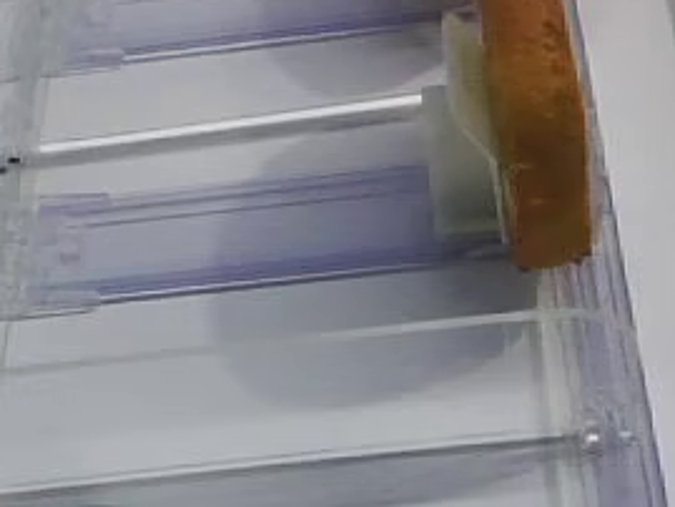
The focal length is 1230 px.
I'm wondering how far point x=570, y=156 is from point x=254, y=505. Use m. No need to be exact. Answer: I'd say 0.12 m.
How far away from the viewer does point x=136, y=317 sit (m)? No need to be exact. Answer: I'd estimate 0.35 m.
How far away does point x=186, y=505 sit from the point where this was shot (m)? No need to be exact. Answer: The depth is 0.31 m.
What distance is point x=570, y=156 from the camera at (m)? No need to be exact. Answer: Maybe 0.27 m.
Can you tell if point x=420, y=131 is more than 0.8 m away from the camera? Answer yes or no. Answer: No.
